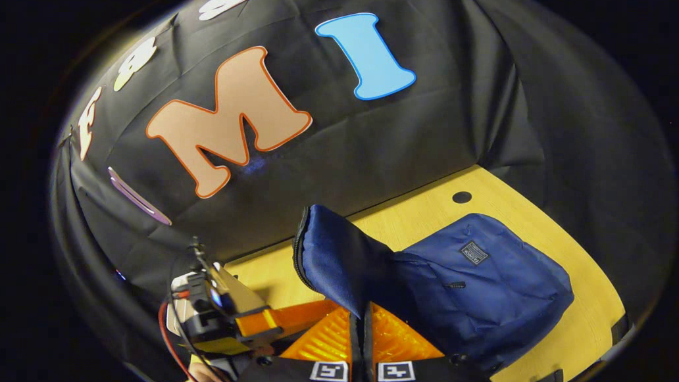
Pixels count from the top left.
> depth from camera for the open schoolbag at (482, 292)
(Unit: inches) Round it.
8 in
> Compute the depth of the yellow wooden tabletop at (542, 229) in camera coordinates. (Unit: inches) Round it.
10 in
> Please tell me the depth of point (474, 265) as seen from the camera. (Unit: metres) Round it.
0.25 m
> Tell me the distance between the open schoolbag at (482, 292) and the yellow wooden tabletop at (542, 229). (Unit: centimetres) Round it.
21 cm
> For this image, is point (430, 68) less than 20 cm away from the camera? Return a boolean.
false
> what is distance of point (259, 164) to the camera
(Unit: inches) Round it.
17 in
